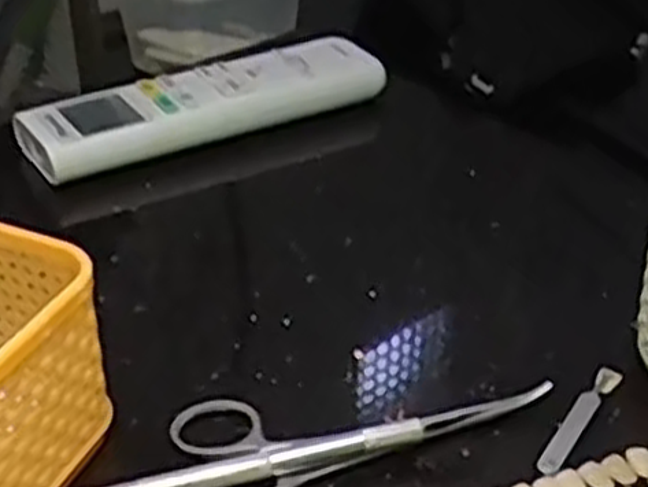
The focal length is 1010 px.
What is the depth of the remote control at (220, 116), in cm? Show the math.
Edge pixels: (22, 154), (376, 57)
Actual size parallel to the image plane ≈ 17.4 cm
Size in pixels = √((376 - 22)² + (154 - 57)²) = 367 px
Distance = focal length × actual size / size in pixels = 1010 × 17.4 / 367 = 47.9 cm
